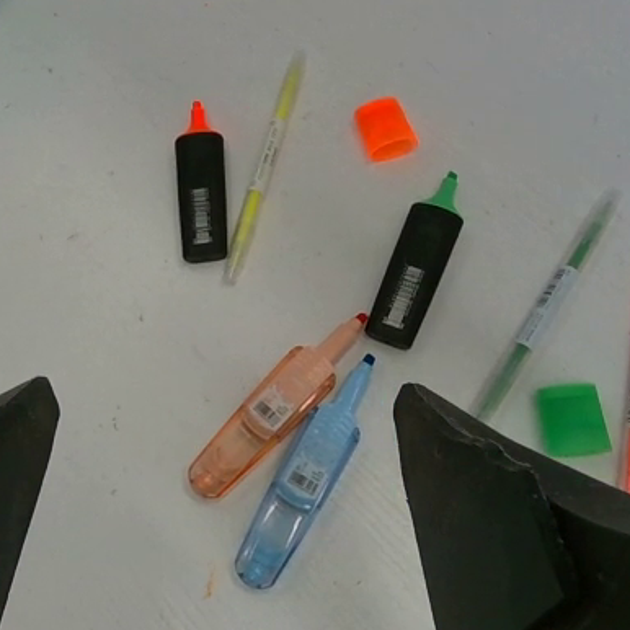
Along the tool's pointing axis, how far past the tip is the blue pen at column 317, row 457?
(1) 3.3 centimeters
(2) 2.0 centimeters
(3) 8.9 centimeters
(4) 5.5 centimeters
4
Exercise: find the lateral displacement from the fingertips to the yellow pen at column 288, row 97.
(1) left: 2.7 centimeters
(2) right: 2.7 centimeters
2
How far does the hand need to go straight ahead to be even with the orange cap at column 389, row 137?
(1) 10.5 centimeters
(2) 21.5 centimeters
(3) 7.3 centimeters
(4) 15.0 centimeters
2
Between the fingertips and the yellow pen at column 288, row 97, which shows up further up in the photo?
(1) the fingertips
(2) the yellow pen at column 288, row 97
2
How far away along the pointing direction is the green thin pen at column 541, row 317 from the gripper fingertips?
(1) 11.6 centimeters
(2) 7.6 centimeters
1
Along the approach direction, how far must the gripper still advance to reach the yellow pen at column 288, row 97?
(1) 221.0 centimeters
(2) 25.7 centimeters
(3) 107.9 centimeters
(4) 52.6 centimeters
2
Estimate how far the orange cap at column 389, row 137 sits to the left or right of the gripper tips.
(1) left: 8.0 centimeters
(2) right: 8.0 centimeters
2
